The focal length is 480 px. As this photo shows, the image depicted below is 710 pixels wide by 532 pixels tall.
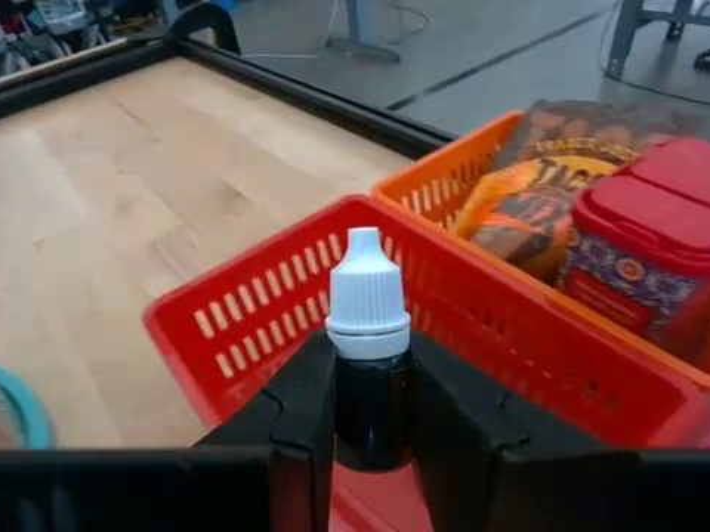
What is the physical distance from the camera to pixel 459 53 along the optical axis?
9.243 feet

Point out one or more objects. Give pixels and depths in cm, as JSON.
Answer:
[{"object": "white cap", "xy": [370, 296], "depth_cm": 9.4}, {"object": "red-lidded jar", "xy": [650, 243], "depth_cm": 14.8}, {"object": "orange tray", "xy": [447, 185], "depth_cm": 25.3}]

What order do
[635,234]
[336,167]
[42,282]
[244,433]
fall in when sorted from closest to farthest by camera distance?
[244,433]
[635,234]
[42,282]
[336,167]

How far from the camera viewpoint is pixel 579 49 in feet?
8.763

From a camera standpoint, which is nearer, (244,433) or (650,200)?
(244,433)

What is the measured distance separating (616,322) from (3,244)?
1.235 feet

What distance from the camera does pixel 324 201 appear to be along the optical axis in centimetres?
32.4

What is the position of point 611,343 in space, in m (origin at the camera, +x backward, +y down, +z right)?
(-0.151, 0.024, 0.078)

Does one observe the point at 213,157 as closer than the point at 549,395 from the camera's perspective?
No

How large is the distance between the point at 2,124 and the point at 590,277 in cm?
60.6

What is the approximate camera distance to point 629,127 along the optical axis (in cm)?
23.4

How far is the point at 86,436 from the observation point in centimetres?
20.3

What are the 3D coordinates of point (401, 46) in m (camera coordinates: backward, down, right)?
(-3.013, -1.373, 0.284)

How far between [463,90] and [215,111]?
2.204 meters

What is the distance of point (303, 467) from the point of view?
0.052 meters

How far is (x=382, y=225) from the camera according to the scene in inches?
8.46

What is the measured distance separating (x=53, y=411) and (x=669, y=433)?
0.241 meters

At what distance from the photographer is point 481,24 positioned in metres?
3.172
